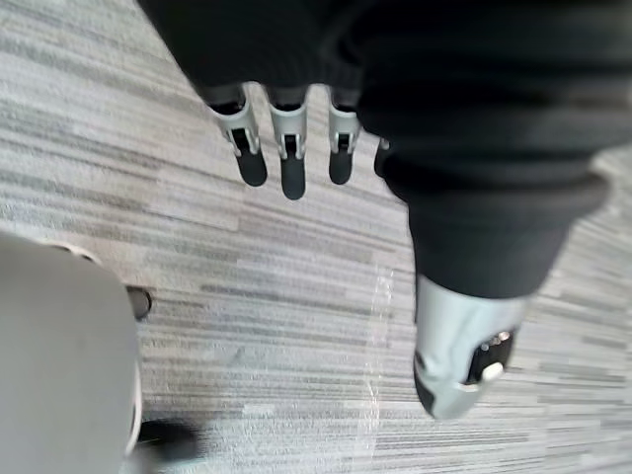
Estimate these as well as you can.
**Estimate how far from the lens point (x=120, y=300) is. Measure in mm. No need to be exact.**
approx. 237 millimetres

**Which is more close to camera, point (x=298, y=320) or point (x=617, y=330)?**
point (x=298, y=320)

**Estimate the distance between the camera and point (x=25, y=436). Measure in mm. No need to be exact.**
approx. 147 millimetres

**Tell me if point (x=423, y=269) is nearer to the camera than 60 millimetres.**
no

